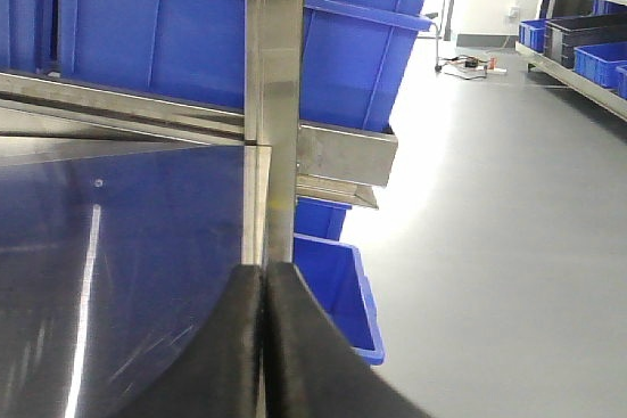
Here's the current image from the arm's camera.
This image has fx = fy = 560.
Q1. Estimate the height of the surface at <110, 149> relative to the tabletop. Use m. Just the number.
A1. 0.000

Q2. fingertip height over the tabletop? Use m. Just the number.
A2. 0.163

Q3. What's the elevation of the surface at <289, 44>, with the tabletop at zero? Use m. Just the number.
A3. 0.124

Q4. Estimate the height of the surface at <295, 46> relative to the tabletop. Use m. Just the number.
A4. 0.121

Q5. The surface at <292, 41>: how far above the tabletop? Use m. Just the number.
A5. 0.127

